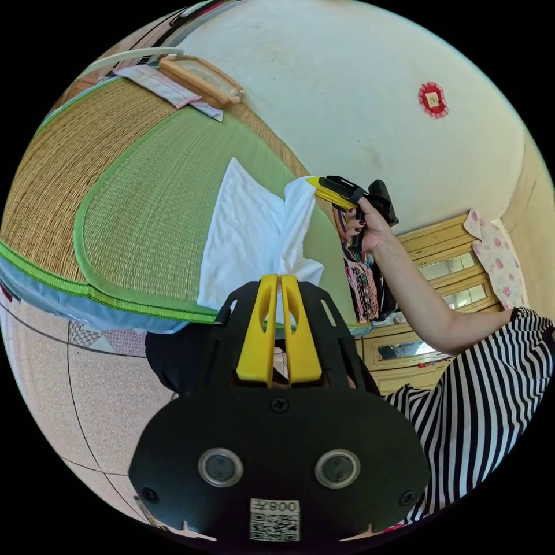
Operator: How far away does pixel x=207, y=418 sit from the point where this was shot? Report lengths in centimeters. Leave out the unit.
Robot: 4.1
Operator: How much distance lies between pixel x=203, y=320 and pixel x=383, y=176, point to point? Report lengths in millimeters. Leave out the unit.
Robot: 1821
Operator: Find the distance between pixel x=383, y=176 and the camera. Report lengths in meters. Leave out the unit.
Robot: 1.173
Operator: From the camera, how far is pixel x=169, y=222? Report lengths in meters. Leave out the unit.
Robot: 0.261
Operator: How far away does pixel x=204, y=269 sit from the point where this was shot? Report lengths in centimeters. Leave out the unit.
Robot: 30.2
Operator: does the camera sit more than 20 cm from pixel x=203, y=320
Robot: Yes.
